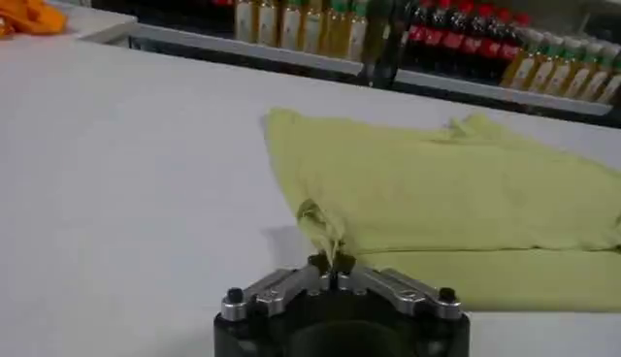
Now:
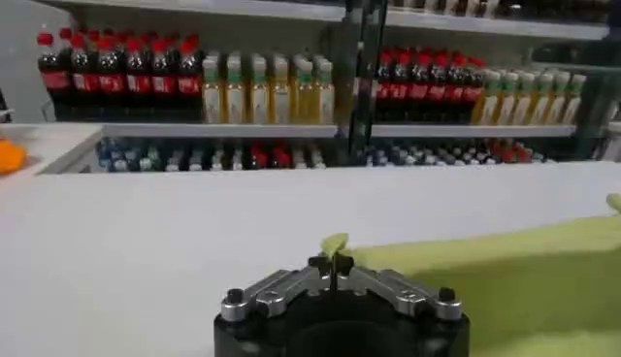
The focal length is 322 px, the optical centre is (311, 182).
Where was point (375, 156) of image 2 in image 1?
hidden
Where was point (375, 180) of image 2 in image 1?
[388, 100]
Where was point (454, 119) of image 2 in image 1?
[484, 78]
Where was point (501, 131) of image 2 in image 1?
[531, 98]
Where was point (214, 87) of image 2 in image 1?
[248, 2]
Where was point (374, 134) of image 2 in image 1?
[398, 79]
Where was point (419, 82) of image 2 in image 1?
[456, 31]
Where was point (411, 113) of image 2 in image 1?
[442, 63]
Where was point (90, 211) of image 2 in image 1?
[121, 72]
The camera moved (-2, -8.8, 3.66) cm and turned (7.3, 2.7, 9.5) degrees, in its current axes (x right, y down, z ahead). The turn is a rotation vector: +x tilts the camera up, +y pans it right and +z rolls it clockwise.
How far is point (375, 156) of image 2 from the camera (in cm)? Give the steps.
Same point in image 1: hidden, so can't triangulate
Estimated depth ≈ 130.1 cm
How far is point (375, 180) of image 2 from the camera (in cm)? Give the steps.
Same point in image 1: (388, 100)
Lens distortion: small
Corrected for the turn = (388, 100) rotated by (-7.3, -2.7, -9.5) degrees = (360, 133)
Parallax in y = 133 − 180 = -47 px
Pixels from centre = 133 − 182 = -49 px
Depth = (focal length × move down − pixels from centre × move ahead) / parallax = (322 × (-8.8) − (-49) × 3.66) / (-47) = (-2833.6 − (-179.34)) / (-47) = -2654.26 / (-47) = 56.5 cm
